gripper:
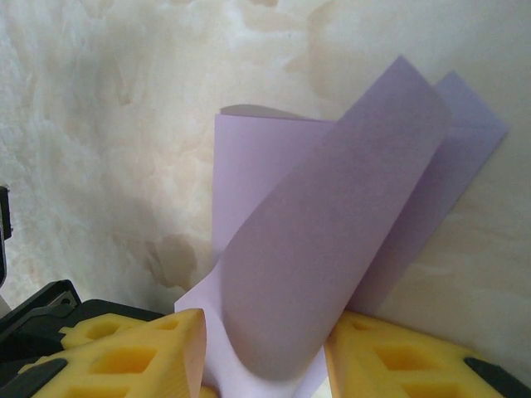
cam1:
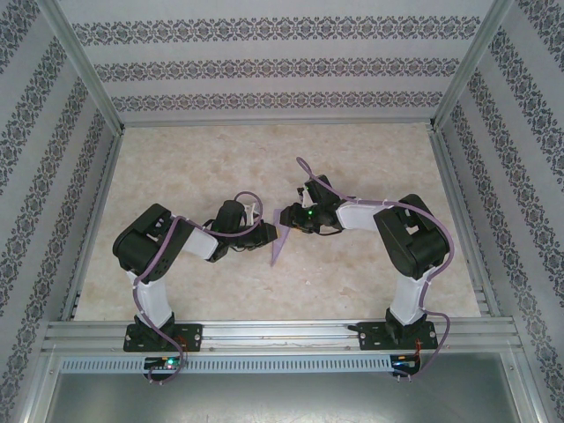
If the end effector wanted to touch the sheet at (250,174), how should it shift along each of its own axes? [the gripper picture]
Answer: 0.5cm left, 3.5cm up and 2.9cm forward in the hand's frame.
